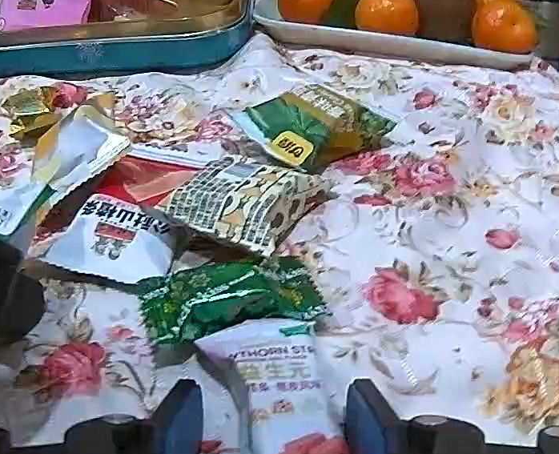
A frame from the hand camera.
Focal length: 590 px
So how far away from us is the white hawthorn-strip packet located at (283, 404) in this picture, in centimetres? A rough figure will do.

14 centimetres.

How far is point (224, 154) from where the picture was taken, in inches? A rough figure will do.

11 inches.

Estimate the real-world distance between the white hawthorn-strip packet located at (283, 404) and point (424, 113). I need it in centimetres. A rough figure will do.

21 centimetres.

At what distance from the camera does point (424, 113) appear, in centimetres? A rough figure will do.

30 centimetres.

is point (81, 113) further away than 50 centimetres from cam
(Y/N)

N.

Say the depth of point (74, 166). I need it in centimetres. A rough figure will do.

23 centimetres.

